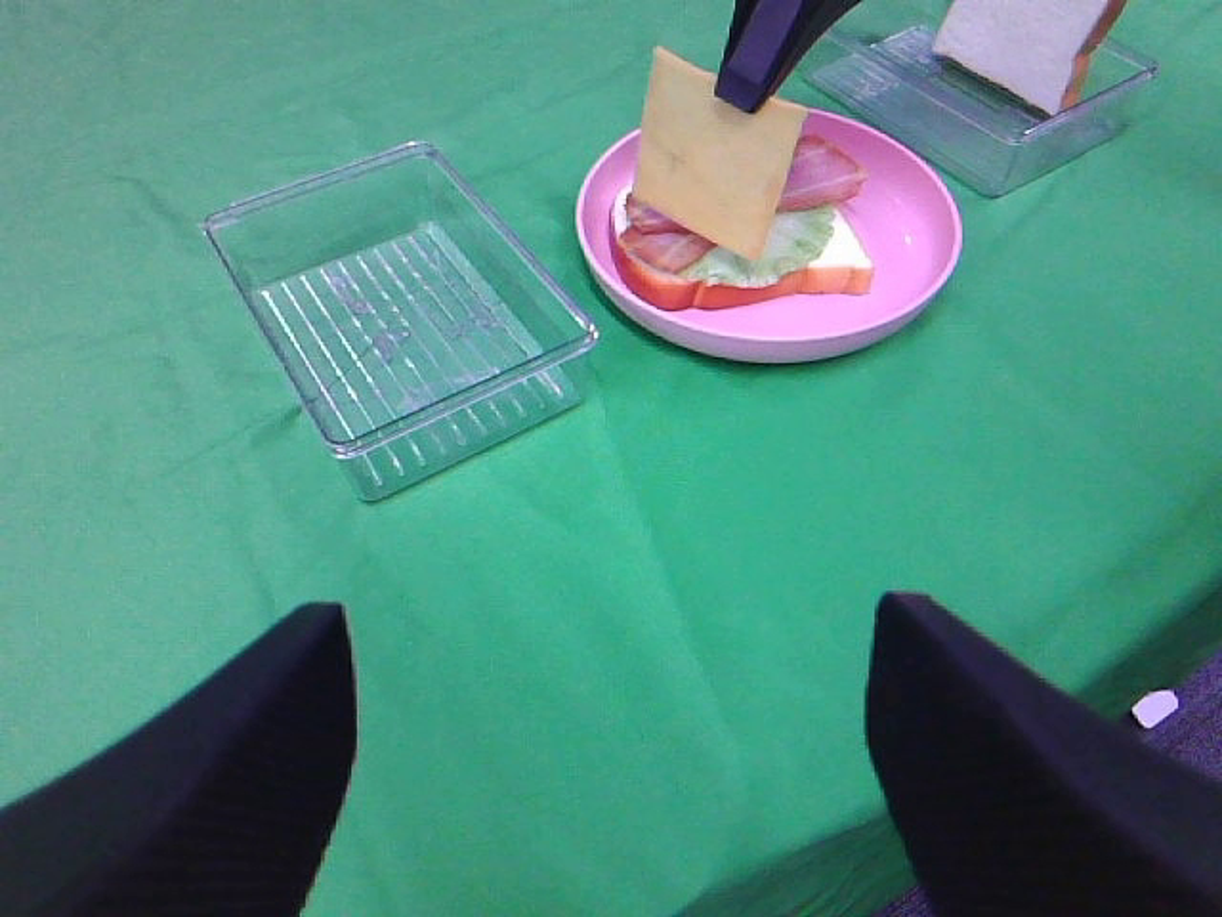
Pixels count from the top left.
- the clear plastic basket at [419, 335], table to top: 0.05 m.
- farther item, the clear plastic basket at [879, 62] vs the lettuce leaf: The clear plastic basket.
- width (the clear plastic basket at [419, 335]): 0.14 m.
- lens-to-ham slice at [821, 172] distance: 0.53 m.
